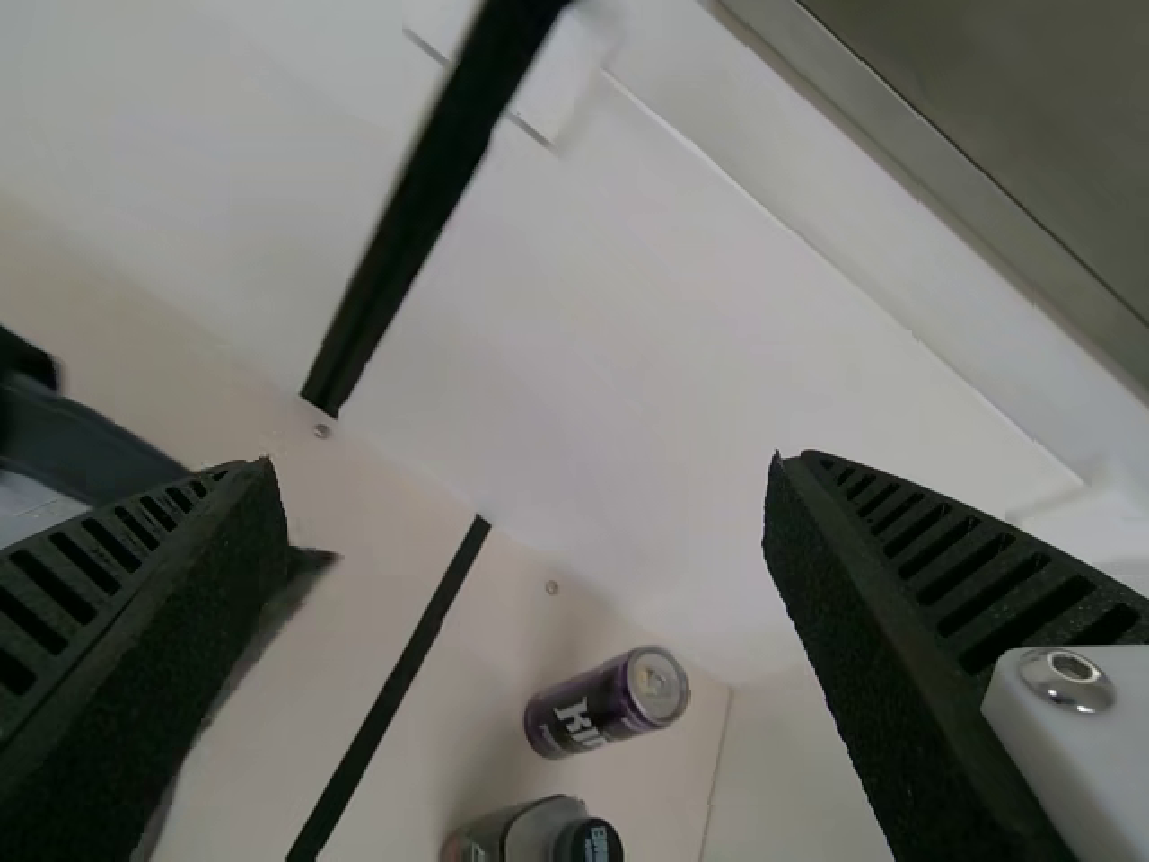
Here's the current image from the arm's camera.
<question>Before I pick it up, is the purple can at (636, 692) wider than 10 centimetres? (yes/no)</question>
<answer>No</answer>
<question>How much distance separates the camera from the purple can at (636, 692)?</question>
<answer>488 millimetres</answer>
